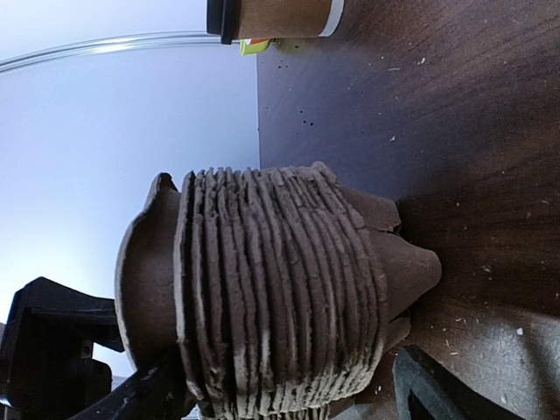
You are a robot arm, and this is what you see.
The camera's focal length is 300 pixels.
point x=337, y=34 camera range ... 21.2 centimetres
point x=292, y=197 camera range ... 10.2 centimetres
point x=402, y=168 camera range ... 14.9 centimetres
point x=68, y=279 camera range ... 59.1 centimetres
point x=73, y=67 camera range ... 60.1 centimetres
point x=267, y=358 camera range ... 7.3 centimetres
